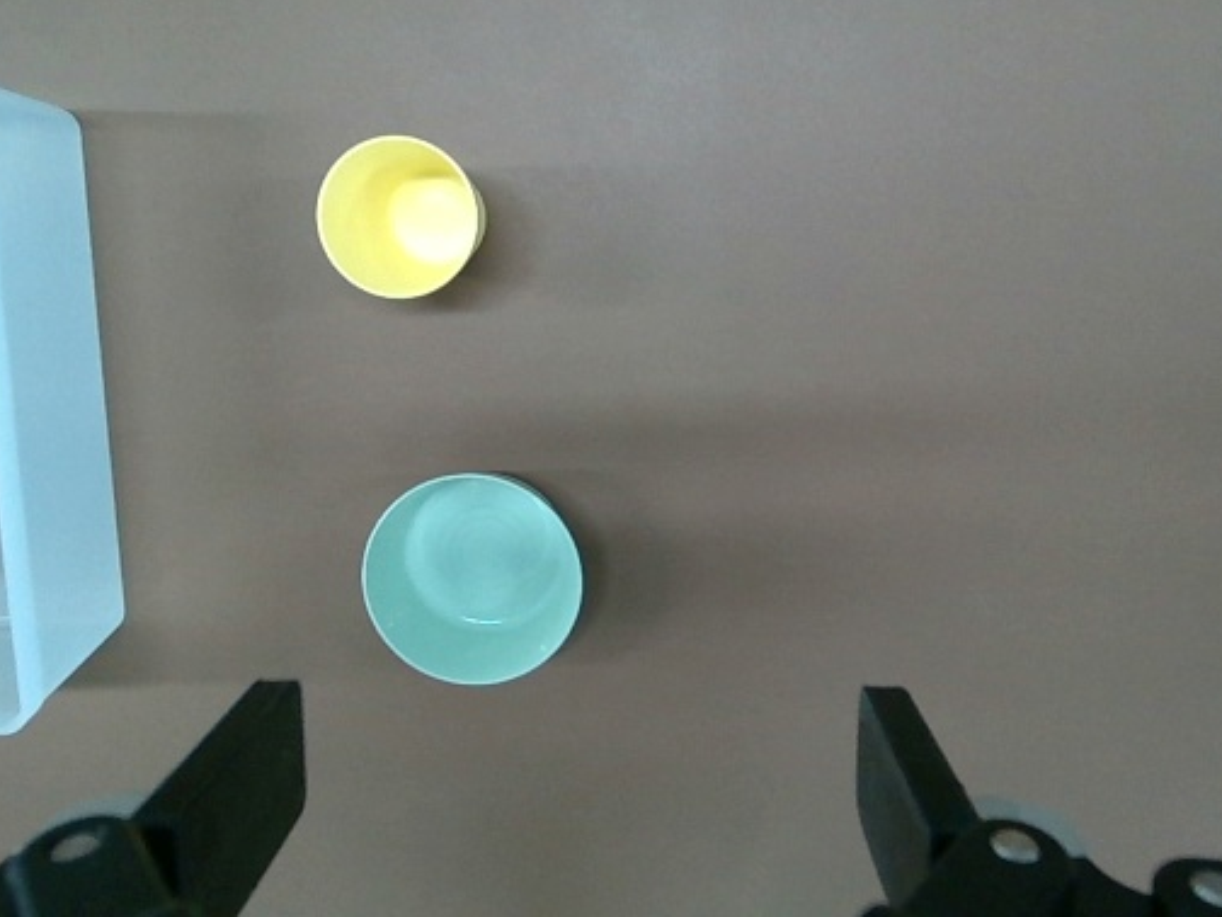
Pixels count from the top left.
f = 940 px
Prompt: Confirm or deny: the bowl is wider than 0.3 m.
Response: Nope.

